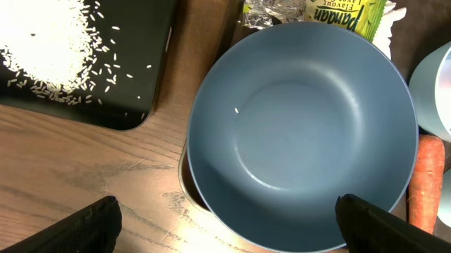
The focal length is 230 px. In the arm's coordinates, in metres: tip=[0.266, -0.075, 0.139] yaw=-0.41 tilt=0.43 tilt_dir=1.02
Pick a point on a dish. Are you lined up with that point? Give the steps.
Dish: at (303, 133)
Where the gripper would land: (217, 156)
Offset right in the image ≈ 0.091 m
Offset up in the image ≈ 0.022 m
Image right, in the arm's axes = (cos(yaw), sin(yaw)) = (cos(-0.41), sin(-0.41)) = (0.917, -0.399)
Image up, in the arm's axes = (-sin(yaw), cos(yaw)) = (0.399, 0.917)
Move = offset right * image right + offset up * image up = 0.091 * (0.917, -0.399) + 0.022 * (0.399, 0.917) = (0.092, -0.016) m
New position = tip + move = (0.266, -0.075) + (0.092, -0.016) = (0.358, -0.091) m
Distance to move = sqrt(0.092^2 + (-0.016)^2) = 0.093 m
Lined up (within 0.02 m)? 0.093 >= 0.02, so no
